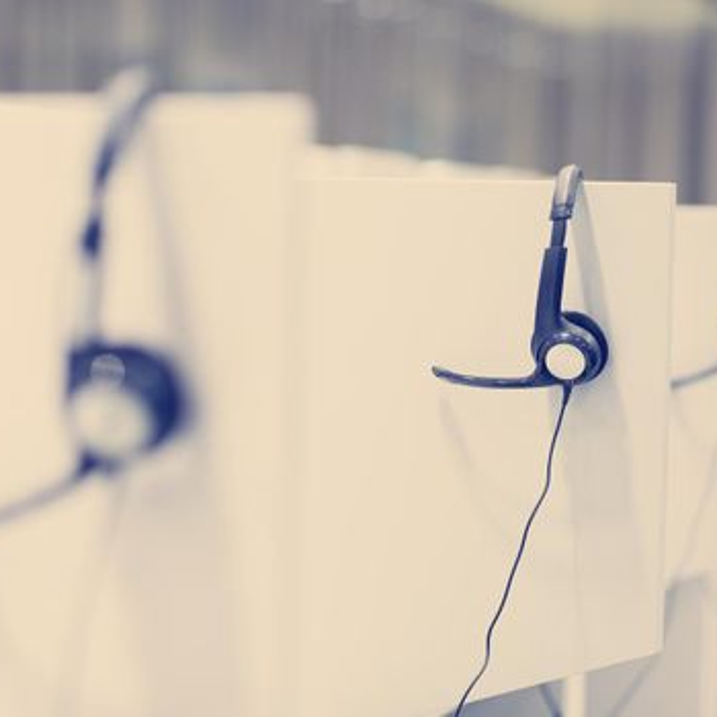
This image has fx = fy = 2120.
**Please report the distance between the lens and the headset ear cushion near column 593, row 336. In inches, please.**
About 56.4 inches from the camera.

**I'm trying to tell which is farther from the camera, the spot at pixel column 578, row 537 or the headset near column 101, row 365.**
That's the spot at pixel column 578, row 537.

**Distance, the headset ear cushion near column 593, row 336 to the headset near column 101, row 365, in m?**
About 0.383 meters.

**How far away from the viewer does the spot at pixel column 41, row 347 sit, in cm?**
It's 122.2 centimeters away.

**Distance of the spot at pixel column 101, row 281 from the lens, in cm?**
The spot at pixel column 101, row 281 sits about 120.0 centimeters away.

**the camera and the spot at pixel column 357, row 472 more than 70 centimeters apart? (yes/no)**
Yes.

